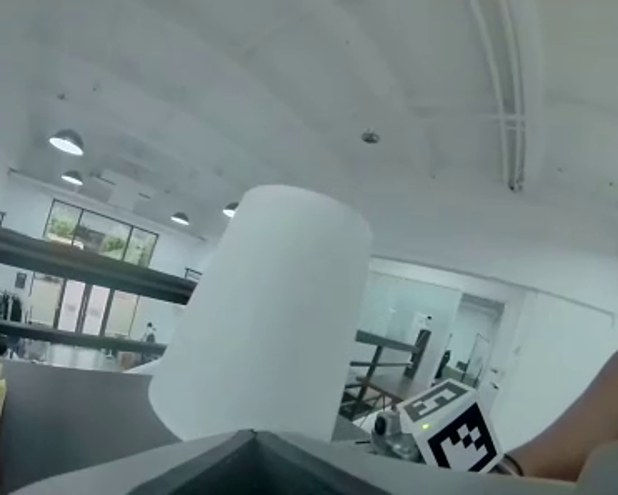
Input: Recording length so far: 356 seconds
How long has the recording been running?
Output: The recording has been running for 356 seconds.
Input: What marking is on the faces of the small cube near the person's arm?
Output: Black and white square marker patterns
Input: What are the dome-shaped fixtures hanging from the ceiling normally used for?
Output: They are used to light up the room.
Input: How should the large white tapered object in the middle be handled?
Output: Hold it gently and avoid squeezing, so its smooth sides don't get dented or marked.
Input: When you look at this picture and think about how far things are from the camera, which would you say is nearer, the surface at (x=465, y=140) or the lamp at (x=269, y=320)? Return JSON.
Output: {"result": "lamp at (x=269, y=320)"}
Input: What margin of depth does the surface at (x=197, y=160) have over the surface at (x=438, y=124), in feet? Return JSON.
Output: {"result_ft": 6.6}
